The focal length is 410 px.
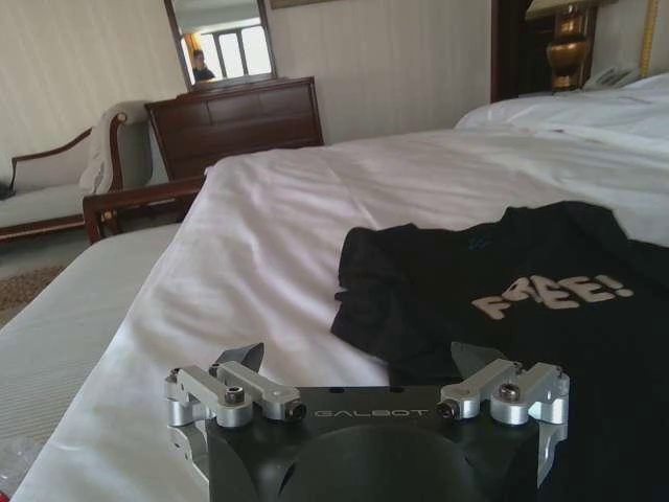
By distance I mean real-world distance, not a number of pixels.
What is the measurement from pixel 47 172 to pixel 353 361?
3.545m

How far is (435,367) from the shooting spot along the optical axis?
0.343 m

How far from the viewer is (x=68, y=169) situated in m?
3.078

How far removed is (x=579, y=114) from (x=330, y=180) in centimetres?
76.1

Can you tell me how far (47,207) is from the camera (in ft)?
8.623

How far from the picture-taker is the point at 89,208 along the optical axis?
1508mm

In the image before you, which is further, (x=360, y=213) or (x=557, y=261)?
(x=360, y=213)

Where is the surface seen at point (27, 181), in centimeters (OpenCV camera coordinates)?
(-232.6, -56.7, 307.8)

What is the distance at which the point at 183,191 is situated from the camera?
1.511m

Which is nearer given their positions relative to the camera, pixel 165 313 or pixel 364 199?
pixel 165 313

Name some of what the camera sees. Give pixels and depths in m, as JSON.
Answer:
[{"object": "shirt", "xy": [523, 315], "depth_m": 0.403}]

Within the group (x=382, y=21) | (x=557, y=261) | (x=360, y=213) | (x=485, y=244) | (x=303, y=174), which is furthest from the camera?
(x=382, y=21)

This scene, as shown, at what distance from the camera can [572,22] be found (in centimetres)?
218.5

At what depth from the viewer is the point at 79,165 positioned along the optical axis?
307.7 cm

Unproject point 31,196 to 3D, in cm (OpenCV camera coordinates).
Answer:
(-206.0, -41.0, 276.3)

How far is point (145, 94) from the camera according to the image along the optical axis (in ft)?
10.188

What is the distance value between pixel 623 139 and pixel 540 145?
18.1cm

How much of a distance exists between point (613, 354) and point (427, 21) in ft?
11.553
